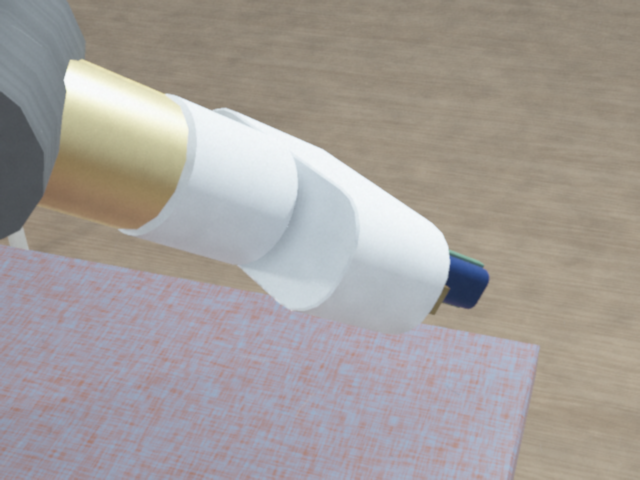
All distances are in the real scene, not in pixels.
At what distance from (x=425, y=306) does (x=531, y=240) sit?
1372 millimetres

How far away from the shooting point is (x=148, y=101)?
329 mm

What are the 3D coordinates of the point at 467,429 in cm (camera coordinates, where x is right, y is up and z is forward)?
(8.3, -10.7, 55.4)

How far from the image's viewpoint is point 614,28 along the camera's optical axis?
7.870ft

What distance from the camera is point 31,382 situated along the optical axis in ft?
1.954

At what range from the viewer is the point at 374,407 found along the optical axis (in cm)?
57.0

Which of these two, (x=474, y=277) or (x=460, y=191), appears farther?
(x=460, y=191)

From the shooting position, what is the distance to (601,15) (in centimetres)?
246.2

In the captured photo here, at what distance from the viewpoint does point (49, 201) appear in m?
0.316

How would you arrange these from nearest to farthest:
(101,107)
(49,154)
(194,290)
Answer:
1. (49,154)
2. (101,107)
3. (194,290)

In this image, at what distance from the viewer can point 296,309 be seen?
1.188ft

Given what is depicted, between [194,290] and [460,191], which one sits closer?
[194,290]

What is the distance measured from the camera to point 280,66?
229.4cm

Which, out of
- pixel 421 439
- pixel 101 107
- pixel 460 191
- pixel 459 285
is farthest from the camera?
pixel 460 191

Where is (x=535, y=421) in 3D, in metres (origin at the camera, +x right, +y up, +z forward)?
(0.302, -0.255, 1.380)

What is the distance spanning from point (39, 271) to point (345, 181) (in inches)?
14.45

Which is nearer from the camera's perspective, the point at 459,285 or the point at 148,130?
the point at 148,130

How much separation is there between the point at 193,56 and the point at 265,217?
2.055 meters

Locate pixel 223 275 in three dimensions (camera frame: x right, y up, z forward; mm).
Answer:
(-164, -60, 1669)

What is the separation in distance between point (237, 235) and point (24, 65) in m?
0.109

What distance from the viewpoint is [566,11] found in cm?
248.8

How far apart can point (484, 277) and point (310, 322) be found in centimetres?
19.0

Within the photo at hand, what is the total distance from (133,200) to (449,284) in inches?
6.91
